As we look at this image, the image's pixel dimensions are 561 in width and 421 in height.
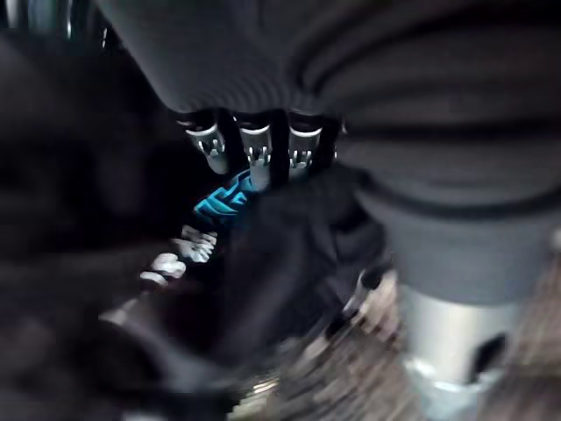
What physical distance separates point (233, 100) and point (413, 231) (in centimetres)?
6.3

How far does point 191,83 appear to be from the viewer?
76 mm

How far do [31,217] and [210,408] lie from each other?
0.339 ft

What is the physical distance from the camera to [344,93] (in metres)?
0.06

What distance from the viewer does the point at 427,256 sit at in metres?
0.08

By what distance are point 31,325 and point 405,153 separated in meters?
0.11

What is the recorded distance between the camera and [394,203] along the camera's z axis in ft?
0.24

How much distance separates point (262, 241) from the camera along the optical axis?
0.12 meters

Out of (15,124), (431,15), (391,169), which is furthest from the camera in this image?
(15,124)

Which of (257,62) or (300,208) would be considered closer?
(257,62)

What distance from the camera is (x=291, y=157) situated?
0.389ft

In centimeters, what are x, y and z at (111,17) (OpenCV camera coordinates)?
(-3.8, -4.5, 6.0)

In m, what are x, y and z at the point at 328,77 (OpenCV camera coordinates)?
(0.010, -0.034, 0.063)

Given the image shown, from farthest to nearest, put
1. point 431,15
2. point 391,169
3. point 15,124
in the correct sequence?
point 15,124 > point 391,169 > point 431,15

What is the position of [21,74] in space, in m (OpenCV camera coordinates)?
(-0.086, -0.049, 0.089)

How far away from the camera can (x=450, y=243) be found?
0.07 metres

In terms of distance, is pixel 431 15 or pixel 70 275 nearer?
pixel 431 15

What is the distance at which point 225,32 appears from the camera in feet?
0.20

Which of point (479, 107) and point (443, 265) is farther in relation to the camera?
point (443, 265)

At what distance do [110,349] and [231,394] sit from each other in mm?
44

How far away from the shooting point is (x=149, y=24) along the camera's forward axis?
0.06 m

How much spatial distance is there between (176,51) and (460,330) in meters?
0.11
